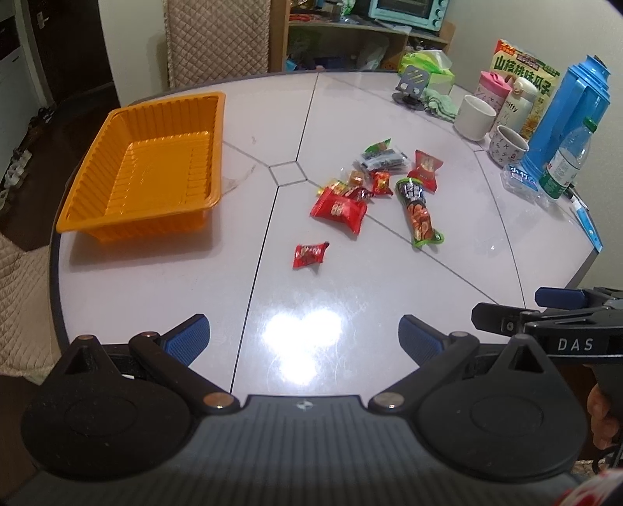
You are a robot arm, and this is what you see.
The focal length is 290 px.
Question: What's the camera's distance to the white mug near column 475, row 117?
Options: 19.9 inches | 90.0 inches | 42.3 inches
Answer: 19.9 inches

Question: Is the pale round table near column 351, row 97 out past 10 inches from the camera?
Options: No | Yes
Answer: Yes

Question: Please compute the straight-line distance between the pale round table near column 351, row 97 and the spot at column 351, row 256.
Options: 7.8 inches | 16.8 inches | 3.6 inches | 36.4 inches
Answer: 16.8 inches

